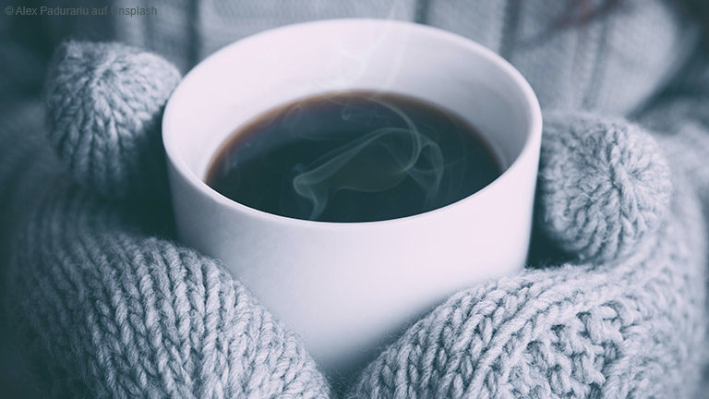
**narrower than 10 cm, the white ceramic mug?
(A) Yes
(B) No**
A

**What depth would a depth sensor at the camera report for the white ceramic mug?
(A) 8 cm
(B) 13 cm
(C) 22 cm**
C

